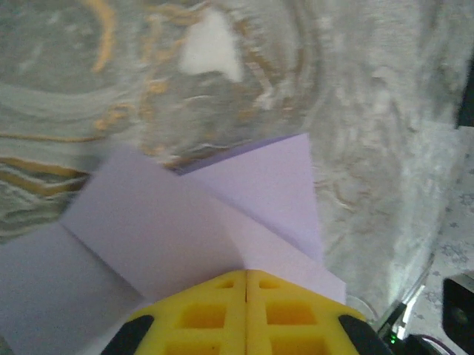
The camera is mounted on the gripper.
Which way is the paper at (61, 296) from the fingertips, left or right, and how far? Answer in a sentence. That's 4.2cm left.
